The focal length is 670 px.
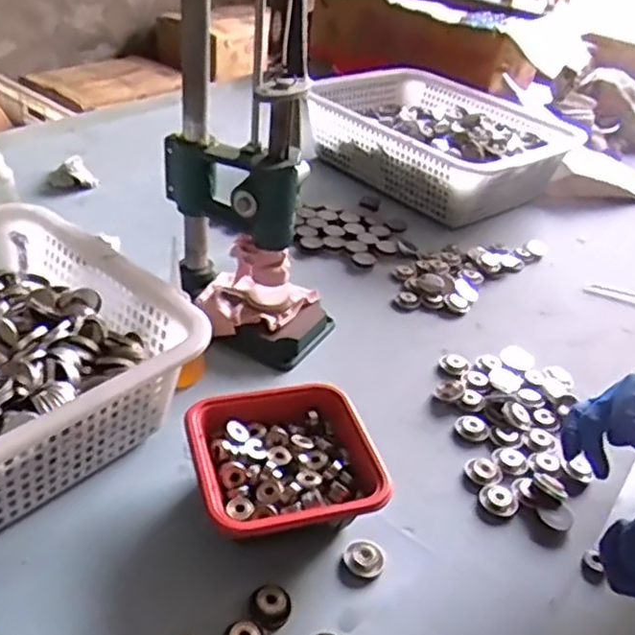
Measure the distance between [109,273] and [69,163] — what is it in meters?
0.469

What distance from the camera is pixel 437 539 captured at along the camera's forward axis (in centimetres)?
59.2

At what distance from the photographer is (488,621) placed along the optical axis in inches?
21.00

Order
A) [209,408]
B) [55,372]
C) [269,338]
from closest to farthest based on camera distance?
1. [55,372]
2. [209,408]
3. [269,338]

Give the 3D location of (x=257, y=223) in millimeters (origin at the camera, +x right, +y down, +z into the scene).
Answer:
(-65, -101, 727)

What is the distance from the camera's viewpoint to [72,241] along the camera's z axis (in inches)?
27.43

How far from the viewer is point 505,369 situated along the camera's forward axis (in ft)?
2.583

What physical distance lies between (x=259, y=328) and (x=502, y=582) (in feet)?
1.181

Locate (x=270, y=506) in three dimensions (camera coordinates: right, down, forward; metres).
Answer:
(-0.038, 0.154, 0.547)

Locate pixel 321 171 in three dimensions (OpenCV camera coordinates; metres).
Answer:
(0.008, -0.276, 1.277)

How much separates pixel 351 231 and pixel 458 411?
39.4 cm

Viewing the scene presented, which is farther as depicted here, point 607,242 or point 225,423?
point 607,242

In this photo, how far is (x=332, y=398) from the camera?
0.640 m

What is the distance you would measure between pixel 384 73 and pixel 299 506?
3.392 ft

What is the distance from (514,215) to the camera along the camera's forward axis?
1.112 m

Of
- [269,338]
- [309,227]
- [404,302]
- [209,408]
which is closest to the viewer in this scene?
[209,408]

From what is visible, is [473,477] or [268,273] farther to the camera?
[268,273]

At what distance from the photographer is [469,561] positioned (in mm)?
580

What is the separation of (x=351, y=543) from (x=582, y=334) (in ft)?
1.592

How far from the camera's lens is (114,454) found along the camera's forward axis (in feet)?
1.971

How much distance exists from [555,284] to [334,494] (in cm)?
57.9

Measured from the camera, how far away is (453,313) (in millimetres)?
891

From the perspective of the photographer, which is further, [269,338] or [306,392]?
[269,338]
